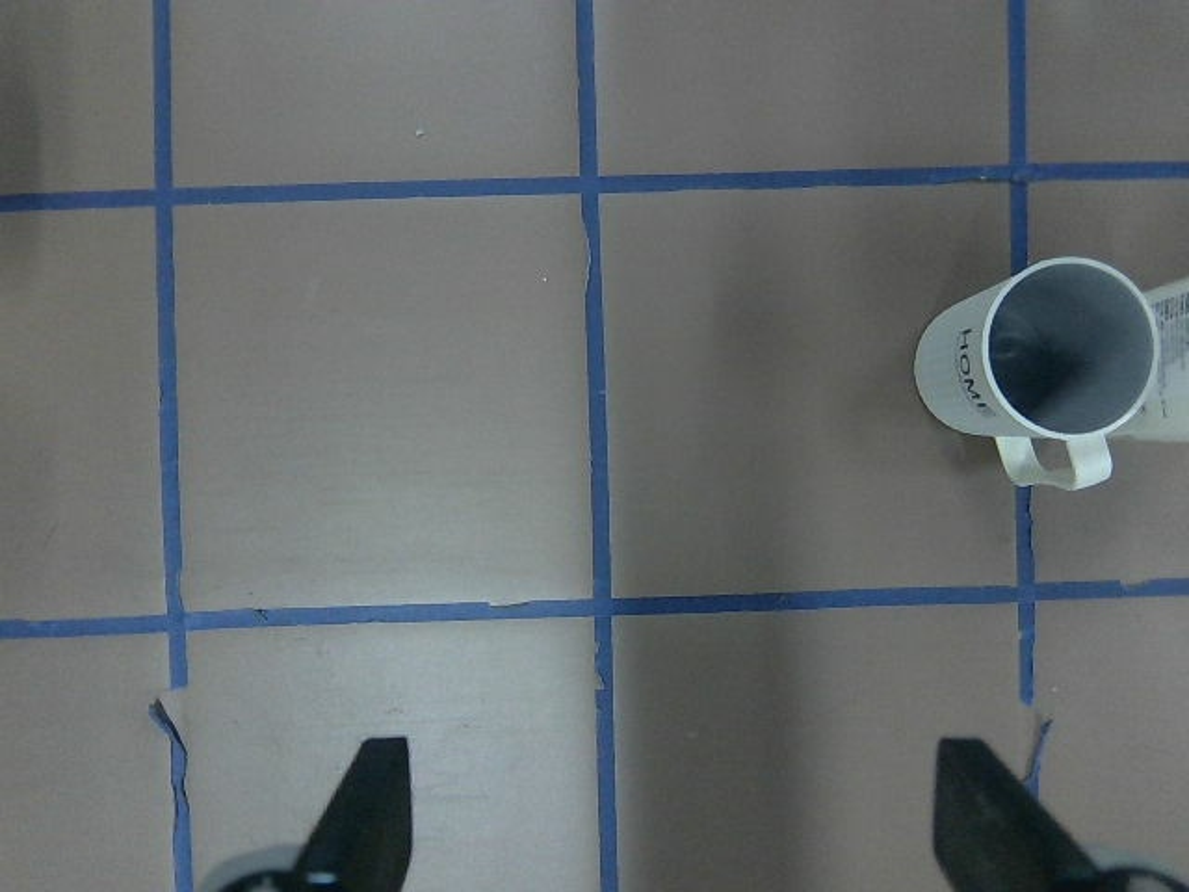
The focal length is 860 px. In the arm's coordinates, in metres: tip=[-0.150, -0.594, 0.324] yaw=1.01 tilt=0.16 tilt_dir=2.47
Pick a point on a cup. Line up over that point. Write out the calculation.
Cup: pixel (1050, 354)
Going straight down, the gripper lands at: (617, 577)
Offset right in the picture ≈ 0.238 m
Offset up in the picture ≈ 0.119 m
Picture right, in the arm's axes = (cos(yaw), sin(yaw)) = (cos(1.01), sin(1.01)) = (0.532, 0.847)
Picture up, in the arm's axes = (-sin(yaw), cos(yaw)) = (-0.847, 0.532)
Move = offset right * picture right + offset up * picture up = 0.238 * (0.532, 0.847) + 0.119 * (-0.847, 0.532) = (0.026, 0.265) m
New position = tip + move = (-0.150, -0.594) + (0.026, 0.265) = (-0.124, -0.329) m
Distance to move = sqrt(0.026^2 + 0.265^2) = 0.266 m
Lined up already (within 0.02 m)? 0.266 >= 0.02, so no
